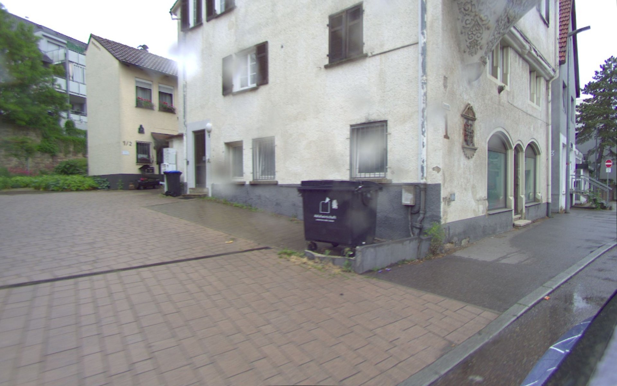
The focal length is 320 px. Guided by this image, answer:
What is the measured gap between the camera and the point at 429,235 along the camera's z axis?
19.3 feet

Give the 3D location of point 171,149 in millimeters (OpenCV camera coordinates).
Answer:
(-5108, -1463, 12292)

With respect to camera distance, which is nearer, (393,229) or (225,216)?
(393,229)

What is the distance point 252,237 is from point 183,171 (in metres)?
6.83

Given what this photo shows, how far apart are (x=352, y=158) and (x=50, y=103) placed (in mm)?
28817

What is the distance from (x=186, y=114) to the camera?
474 inches

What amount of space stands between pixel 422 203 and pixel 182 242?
4.85 meters

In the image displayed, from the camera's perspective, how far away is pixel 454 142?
22.1ft

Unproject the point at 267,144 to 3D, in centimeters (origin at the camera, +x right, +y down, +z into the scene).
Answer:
(-111, -129, 962)

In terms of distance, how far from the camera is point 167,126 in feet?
58.3

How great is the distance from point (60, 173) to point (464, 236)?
797 inches

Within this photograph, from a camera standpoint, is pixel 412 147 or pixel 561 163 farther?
pixel 561 163

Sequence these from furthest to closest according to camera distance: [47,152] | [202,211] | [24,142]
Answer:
[47,152] → [24,142] → [202,211]

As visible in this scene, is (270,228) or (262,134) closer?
(270,228)

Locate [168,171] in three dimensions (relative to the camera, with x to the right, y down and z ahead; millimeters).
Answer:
(-4906, -603, 11552)

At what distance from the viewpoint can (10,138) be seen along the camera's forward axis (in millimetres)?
19719

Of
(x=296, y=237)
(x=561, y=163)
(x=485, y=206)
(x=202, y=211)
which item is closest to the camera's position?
(x=296, y=237)

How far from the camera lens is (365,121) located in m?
7.46

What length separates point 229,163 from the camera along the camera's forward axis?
35.8ft

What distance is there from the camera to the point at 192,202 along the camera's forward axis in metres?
10.3

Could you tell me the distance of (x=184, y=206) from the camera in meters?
9.47

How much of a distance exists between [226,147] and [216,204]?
203 cm

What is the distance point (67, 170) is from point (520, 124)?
70.3 feet
